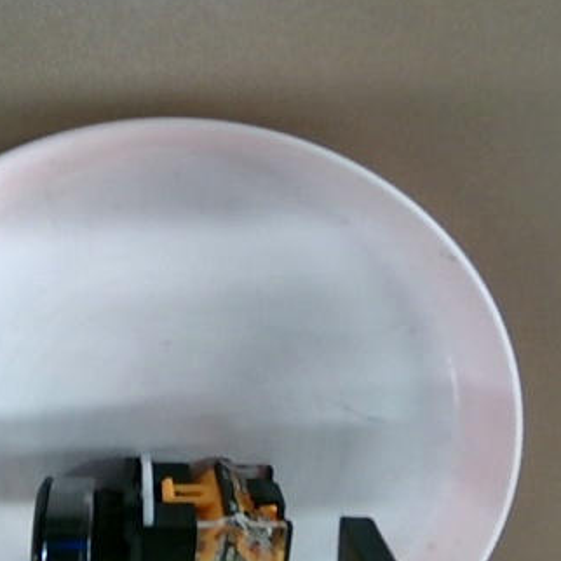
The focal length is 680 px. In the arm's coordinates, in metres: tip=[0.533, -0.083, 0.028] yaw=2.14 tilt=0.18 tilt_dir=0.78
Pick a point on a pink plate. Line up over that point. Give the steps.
Pink plate: pixel (154, 265)
Spot straight below the gripper: (146, 518)
Gap right in the image ≈ 0.004 m
Gap up in the image ≈ 0.059 m
Image right, in the arm's axes = (cos(yaw), sin(yaw)) = (cos(2.14), sin(2.14)) = (-0.539, 0.842)
Image up, in the arm's axes = (-sin(yaw), cos(yaw)) = (-0.842, -0.539)
Move = gap right · image right + gap up · image up = 0.004 · (-0.539, 0.842) + 0.059 · (-0.842, -0.539) = (-0.052, -0.028) m
New position = tip + move = (0.533, -0.083) + (-0.052, -0.028) = (0.481, -0.111) m
Distance to move = √((-0.052)² + (-0.028)²) = 0.059 m
Already lined up (within 0.02 m)? 0.059 ≥ 0.02, so no
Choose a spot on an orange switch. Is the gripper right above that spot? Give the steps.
Orange switch: pixel (161, 560)
Spot straight below the gripper: (146, 518)
Gap right in the image ≈ 0.004 m
Gap up in the image ≈ -0.009 m
Image right, in the arm's axes = (cos(yaw), sin(yaw)) = (cos(2.14), sin(2.14)) = (-0.539, 0.842)
Image up, in the arm's axes = (-sin(yaw), cos(yaw)) = (-0.842, -0.539)
Move = gap right · image right + gap up · image up = 0.004 · (-0.539, 0.842) + (-0.009) · (-0.842, -0.539) = (0.005, 0.008) m
New position = tip + move = (0.533, -0.083) + (0.005, 0.008) = (0.538, -0.075) m
Distance to move = √(0.005² + 0.008²) = 0.009 m
Lined up (within 0.02 m)? 0.009 < 0.02, so yes
